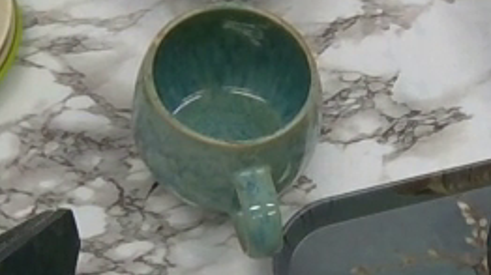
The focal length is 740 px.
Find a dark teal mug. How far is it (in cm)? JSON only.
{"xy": [225, 100], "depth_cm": 45.9}
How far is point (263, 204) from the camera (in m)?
0.366
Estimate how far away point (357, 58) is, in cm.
50.8
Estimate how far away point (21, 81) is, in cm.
46.0
